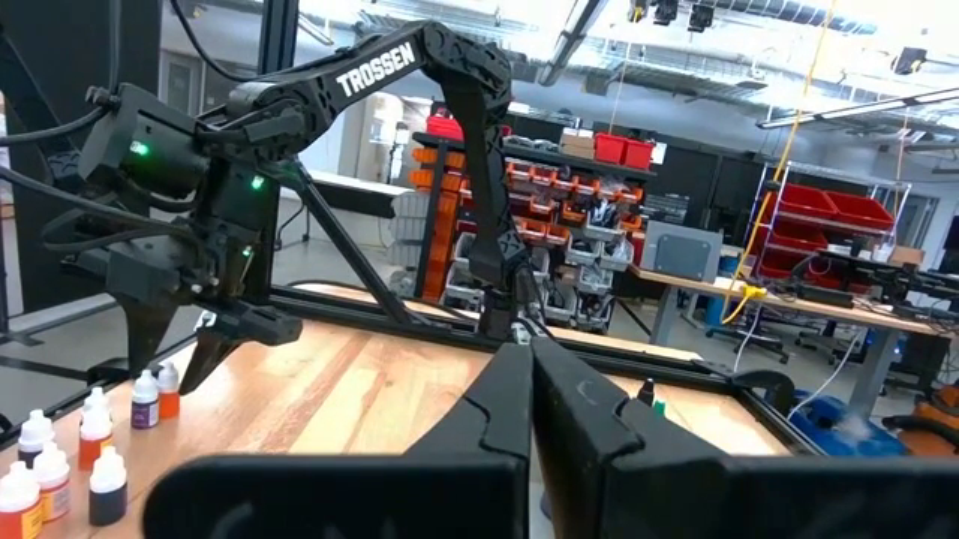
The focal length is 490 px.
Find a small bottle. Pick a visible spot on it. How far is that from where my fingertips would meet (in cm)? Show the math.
Where the fingertips would meet: at (528, 355), depth ≈ 10.9 cm
Small bottle: at (144, 418), depth ≈ 39.4 cm
Forward = object depth - fingertip depth = 39.4 - 10.9 = 28.5 cm
Right of the fingertips ≈ -28.8 cm
Down from the fingertips ≈ 10.1 cm
Total distance = √(forward² + right² + down²) = √(28.5² + (-28.8)² + 10.1²) = 41.8 cm
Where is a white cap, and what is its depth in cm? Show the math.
Position in the image: (108, 478)
Edges: (108, 446), (108, 491)
Size in pixels = 491 - 446 = 45 px
Physical size ≈ 2.7 cm
Distance from the camera = focal length × physical size / size in pixels = 490 × 2.7 / 45 = 29.4 cm
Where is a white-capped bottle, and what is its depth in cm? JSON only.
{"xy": [38, 425], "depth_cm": 31.8}
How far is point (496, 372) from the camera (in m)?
0.09
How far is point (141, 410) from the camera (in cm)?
39.2
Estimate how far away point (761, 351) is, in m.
3.58
